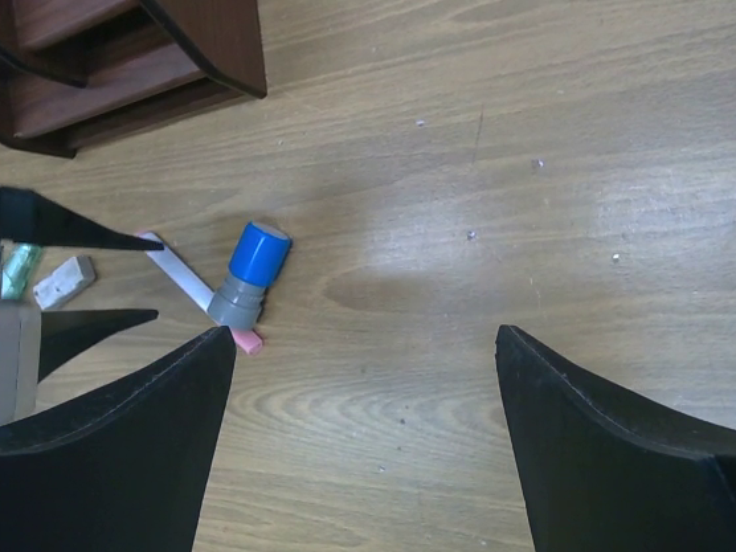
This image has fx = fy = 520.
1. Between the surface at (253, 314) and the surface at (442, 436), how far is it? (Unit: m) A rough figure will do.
0.13 m
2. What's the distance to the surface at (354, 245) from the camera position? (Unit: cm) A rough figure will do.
30 cm
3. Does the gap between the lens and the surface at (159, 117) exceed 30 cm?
yes
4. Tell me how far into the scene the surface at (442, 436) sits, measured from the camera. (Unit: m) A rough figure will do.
0.28 m
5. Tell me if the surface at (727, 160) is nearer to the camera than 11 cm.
no
